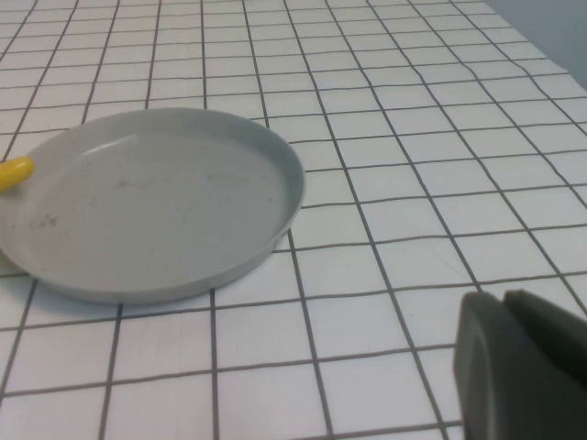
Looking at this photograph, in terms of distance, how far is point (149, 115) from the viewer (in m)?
0.43

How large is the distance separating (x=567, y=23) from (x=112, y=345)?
676 millimetres

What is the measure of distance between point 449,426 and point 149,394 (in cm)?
13.8

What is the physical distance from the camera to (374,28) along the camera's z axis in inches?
23.84

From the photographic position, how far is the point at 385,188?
0.39 meters

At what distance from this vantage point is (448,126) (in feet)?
1.48

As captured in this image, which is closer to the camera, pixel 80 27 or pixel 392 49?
pixel 392 49

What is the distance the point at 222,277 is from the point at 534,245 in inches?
7.49

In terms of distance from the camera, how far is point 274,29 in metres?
0.61

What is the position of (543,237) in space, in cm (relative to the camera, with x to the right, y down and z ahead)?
(15.6, 0.4, 34.7)

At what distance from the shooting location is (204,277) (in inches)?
11.71

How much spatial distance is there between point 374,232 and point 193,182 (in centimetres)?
13.1

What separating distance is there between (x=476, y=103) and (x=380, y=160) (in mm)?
127

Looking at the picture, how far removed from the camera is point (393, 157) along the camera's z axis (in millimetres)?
416

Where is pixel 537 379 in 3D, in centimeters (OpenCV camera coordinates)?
(3.5, 2.1, 8.1)

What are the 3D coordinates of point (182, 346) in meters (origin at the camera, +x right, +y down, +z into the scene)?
(-0.056, 0.058, 0.284)

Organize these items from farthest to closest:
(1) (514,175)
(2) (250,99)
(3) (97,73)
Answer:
1. (3) (97,73)
2. (2) (250,99)
3. (1) (514,175)

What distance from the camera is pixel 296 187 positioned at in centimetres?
36.9

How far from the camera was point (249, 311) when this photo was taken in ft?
0.99

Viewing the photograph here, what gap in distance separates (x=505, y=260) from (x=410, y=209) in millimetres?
69

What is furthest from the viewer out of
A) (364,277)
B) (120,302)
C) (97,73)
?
(97,73)

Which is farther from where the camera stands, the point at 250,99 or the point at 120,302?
the point at 250,99
